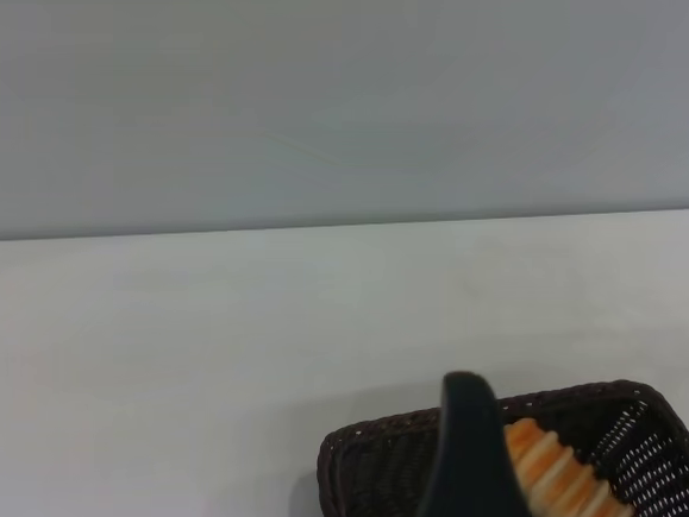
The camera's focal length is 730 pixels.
Operator: Distance of the surface at 64,118 from the lens? Use centimeters.
Robot: 62.1cm
Operator: Distance of the surface at 342,295 from the lens? Use centimeters.
Robot: 72.8cm
Operator: Distance of the surface at 44,111 from the lens? Use centimeters.
Robot: 61.1cm
Operator: Distance of the surface at 547,55 from the lens? Use centimeters.
Robot: 65.8cm
Operator: Distance of the surface at 290,123 from the lens? Use centimeters.
Robot: 66.9cm
Operator: Distance of the surface at 313,51 from the lens? Use centimeters.
Robot: 60.8cm
